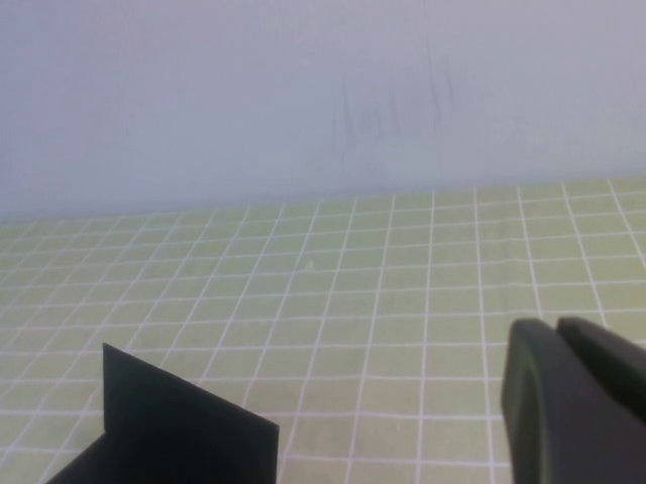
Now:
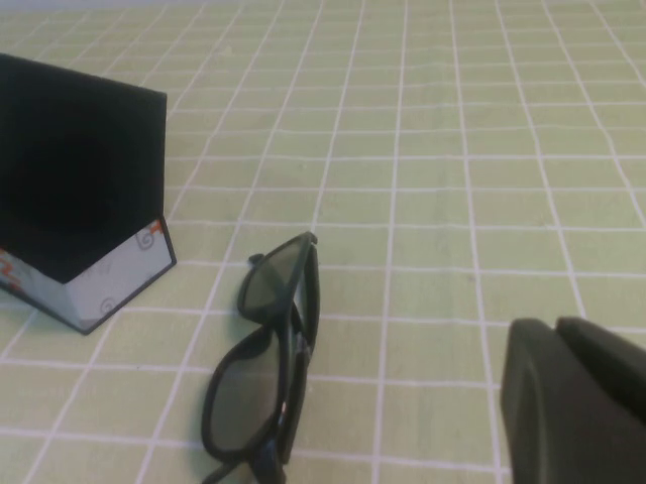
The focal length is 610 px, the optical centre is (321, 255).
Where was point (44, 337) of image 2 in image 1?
out of view
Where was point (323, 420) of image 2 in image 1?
out of view
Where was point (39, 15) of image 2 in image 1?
[135, 221]
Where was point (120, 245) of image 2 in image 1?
out of view
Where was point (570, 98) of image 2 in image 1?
out of view
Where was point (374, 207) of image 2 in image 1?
out of view
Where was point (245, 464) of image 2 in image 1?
out of view
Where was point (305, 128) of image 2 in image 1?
[393, 371]
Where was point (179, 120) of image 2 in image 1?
[271, 359]
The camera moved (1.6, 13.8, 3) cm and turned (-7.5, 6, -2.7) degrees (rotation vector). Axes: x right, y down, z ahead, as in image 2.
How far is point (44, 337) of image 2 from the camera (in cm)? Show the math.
Match in image 1: out of view, so can't triangulate
Depth by eye ≈ 34.0 cm
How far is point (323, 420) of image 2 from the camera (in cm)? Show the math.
Match in image 1: out of view, so can't triangulate
Depth by eye ≈ 28.4 cm
